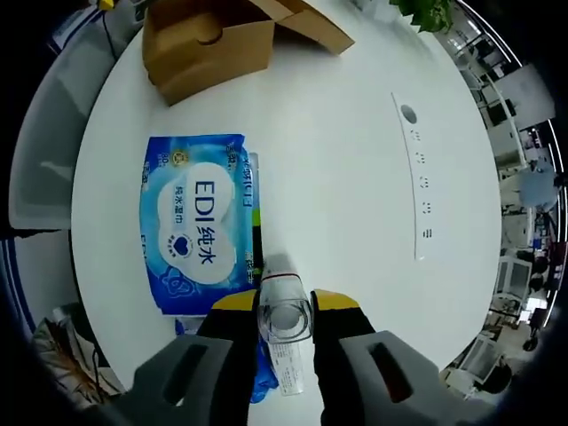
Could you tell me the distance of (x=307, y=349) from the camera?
19.9cm

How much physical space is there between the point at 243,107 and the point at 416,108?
1.053ft

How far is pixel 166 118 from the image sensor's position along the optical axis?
0.192 m

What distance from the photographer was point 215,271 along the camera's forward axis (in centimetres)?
15.4

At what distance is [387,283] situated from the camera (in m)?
0.222

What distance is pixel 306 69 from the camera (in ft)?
0.743

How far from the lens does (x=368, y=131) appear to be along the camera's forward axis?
0.232 m

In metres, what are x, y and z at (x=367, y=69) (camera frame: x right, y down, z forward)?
(0.153, -0.258, 0.247)

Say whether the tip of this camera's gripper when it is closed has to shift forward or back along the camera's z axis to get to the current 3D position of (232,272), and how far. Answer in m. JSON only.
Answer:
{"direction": "forward", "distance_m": 0.031}

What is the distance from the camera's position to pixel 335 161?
0.723ft

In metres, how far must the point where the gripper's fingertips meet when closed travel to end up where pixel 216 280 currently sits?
0.079

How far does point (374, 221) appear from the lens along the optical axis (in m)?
0.223

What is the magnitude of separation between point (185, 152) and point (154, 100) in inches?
5.89

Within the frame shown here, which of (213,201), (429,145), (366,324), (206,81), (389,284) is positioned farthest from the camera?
(429,145)

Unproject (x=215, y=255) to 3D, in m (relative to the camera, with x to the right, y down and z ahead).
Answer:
(-0.062, 0.040, 0.155)

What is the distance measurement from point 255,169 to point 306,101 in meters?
0.120

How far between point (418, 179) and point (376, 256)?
0.477ft

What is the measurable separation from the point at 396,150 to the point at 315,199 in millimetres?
157

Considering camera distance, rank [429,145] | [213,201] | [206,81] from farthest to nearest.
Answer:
[429,145], [206,81], [213,201]

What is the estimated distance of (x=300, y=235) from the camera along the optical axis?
20.8 centimetres

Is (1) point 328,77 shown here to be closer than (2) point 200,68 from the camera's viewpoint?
No

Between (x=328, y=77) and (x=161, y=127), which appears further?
(x=328, y=77)

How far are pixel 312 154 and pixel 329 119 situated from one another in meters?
0.061

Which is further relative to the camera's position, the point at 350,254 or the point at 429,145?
the point at 429,145

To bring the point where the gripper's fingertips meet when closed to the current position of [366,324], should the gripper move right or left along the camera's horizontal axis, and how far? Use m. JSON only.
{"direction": "right", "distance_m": 0.025}

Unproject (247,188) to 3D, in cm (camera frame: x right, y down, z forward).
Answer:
(-3.4, -1.9, 16.4)

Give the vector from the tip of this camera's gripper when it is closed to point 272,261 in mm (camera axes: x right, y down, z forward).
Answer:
(-24, 2, 74)
